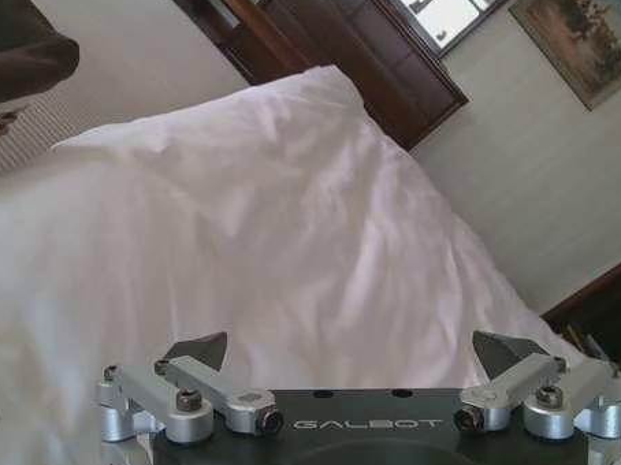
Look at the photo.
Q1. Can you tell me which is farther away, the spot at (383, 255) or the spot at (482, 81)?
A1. the spot at (482, 81)

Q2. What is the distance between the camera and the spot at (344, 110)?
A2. roughly 119.9 cm

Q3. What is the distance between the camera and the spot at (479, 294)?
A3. roughly 107.4 cm

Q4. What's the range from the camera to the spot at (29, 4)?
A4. roughly 35.8 cm

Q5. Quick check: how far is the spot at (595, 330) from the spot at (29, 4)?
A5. roughly 382.8 cm

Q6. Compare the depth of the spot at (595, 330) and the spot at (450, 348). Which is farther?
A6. the spot at (595, 330)

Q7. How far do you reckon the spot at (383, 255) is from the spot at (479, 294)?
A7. roughly 43.4 cm

